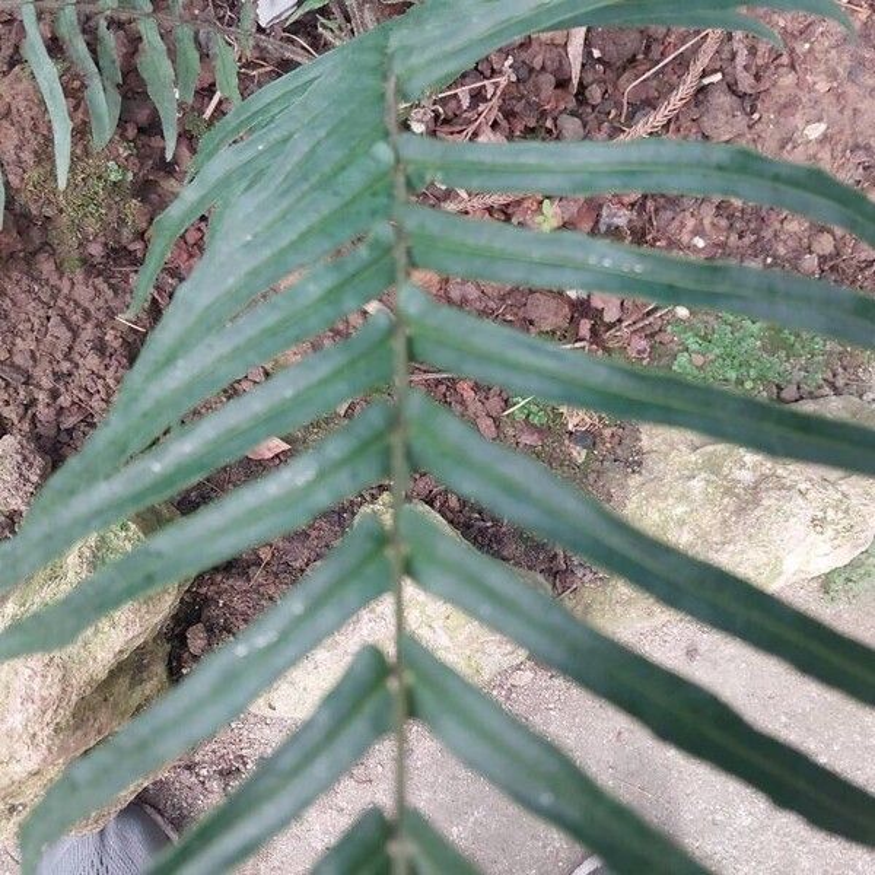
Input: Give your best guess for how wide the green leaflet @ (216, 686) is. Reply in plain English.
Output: From the image, the width of the green leaflet @ (216, 686) is estimated at 1.9 centimeters.
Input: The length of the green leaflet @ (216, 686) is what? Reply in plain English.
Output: Taking its longest dimension, the green leaflet @ (216, 686) measures about 14.0 centimeters.
